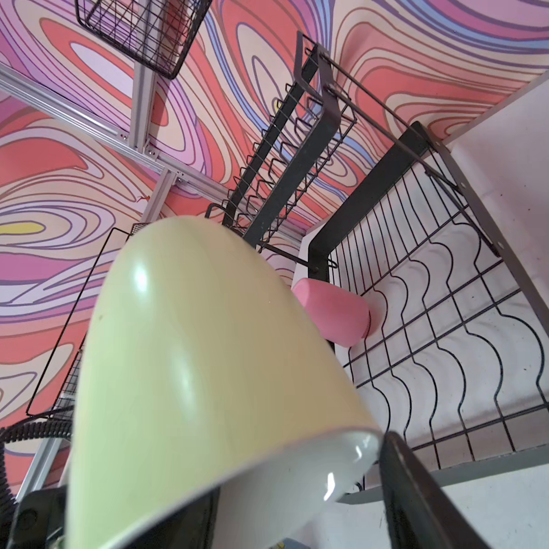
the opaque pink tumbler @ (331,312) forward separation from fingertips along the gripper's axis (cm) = 29.6
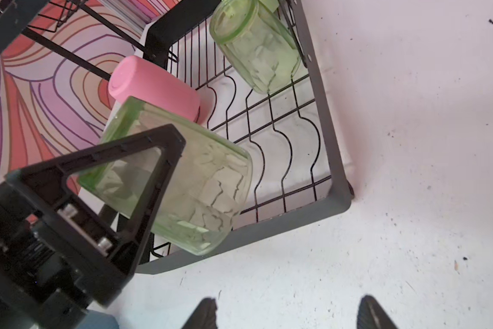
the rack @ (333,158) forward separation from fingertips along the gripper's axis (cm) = 15.8
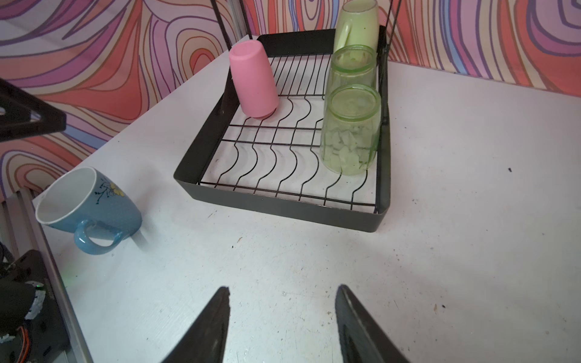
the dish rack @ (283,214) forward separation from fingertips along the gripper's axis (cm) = 16.7
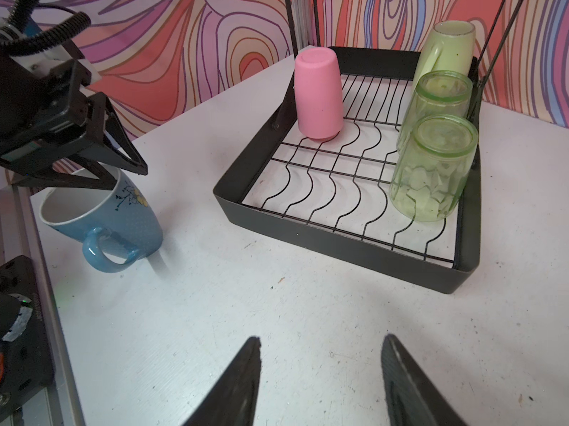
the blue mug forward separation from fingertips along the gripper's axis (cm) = 16.8
